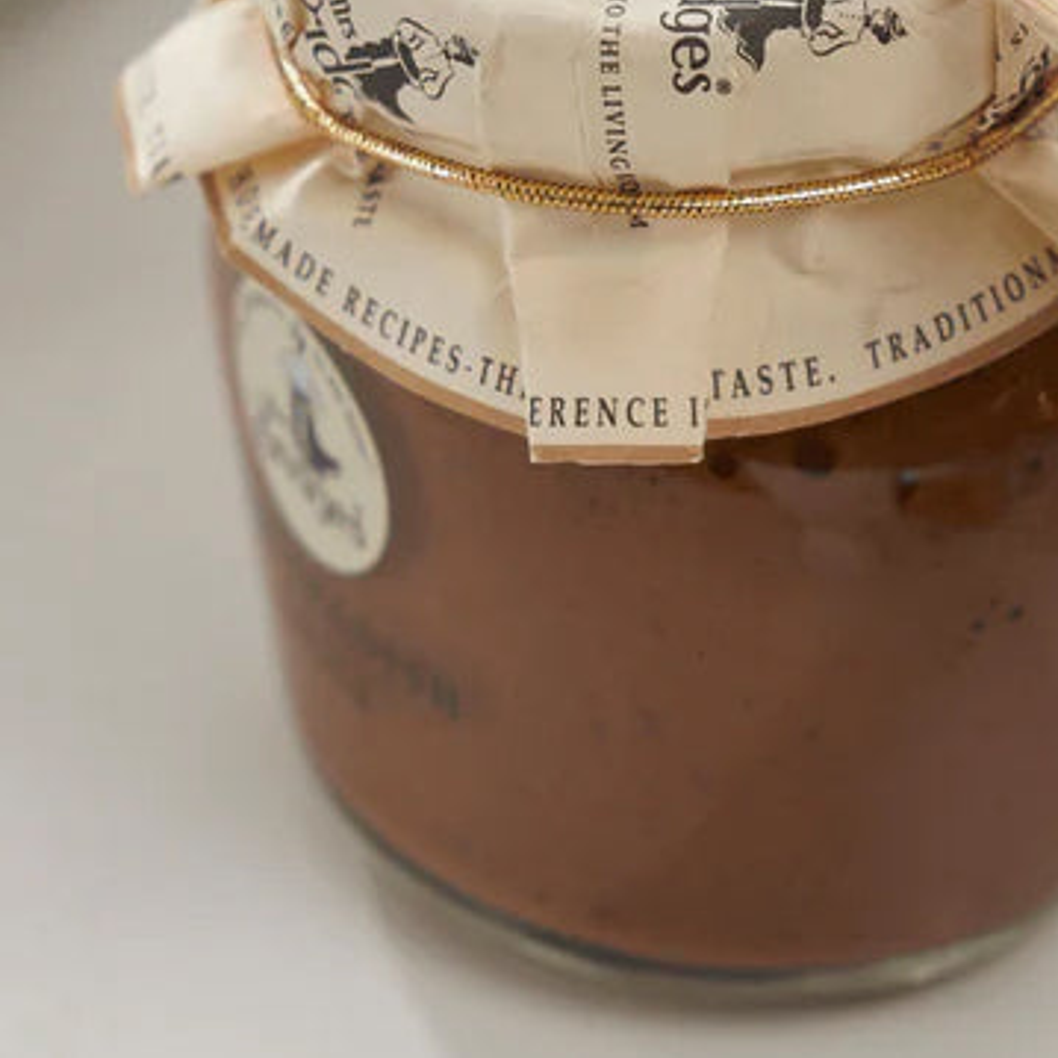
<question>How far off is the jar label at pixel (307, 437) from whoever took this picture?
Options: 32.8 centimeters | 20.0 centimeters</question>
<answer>32.8 centimeters</answer>
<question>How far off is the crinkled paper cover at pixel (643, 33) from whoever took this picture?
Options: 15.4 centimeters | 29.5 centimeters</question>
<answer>29.5 centimeters</answer>
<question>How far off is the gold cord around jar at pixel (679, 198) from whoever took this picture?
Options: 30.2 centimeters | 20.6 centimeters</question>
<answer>30.2 centimeters</answer>
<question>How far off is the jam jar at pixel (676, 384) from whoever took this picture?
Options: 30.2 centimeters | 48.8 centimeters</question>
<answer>30.2 centimeters</answer>
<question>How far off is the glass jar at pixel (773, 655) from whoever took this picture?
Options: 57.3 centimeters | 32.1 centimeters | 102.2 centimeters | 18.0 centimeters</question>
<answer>32.1 centimeters</answer>
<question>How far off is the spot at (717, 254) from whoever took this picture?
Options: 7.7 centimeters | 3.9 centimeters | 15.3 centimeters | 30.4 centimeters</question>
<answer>30.4 centimeters</answer>
